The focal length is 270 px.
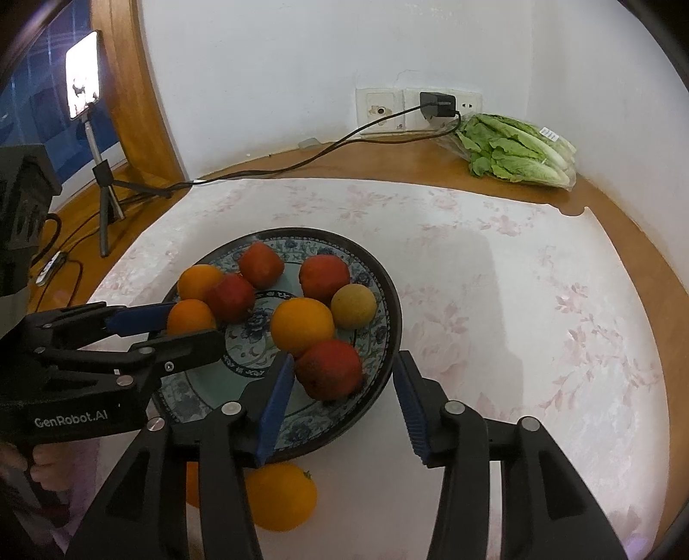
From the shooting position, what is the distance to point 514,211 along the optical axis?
241mm

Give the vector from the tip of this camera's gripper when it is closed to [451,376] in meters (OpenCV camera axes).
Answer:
(0.061, 0.014, 0.012)

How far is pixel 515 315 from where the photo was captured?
160 millimetres

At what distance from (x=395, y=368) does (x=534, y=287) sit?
0.148 meters

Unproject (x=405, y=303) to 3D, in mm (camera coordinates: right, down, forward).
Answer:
(41, 9, 179)

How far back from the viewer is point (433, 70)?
345mm

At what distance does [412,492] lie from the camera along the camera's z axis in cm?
10.2

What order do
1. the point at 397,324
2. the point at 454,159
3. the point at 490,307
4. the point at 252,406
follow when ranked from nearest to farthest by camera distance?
the point at 252,406 < the point at 397,324 < the point at 490,307 < the point at 454,159

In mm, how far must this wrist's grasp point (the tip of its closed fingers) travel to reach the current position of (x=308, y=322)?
29

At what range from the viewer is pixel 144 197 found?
38.0 cm

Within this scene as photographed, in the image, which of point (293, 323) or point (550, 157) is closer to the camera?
point (293, 323)

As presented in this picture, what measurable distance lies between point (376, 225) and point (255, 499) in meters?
0.228

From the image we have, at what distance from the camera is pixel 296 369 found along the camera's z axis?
0.406 ft

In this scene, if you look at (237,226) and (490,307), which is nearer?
(490,307)

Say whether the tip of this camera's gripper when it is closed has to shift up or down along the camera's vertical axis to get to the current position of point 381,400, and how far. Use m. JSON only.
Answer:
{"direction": "down", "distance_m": 0.025}

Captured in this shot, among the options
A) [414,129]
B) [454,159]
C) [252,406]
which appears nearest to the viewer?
[252,406]

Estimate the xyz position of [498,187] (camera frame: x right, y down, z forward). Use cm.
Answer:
(20.2, -13.6, 28.8)

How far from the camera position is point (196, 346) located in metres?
0.120

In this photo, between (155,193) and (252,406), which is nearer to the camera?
(252,406)

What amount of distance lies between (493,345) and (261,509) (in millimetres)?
159

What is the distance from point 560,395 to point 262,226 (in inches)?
11.52

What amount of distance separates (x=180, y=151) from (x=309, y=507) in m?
0.520

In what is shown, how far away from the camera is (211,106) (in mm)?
323

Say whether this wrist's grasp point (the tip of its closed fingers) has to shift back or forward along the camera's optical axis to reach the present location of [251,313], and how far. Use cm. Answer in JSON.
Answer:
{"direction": "forward", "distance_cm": 3.9}

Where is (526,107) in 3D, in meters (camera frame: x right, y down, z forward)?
(0.424, -0.427, 0.395)

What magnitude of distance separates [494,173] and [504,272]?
0.204m

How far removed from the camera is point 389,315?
15.4 centimetres
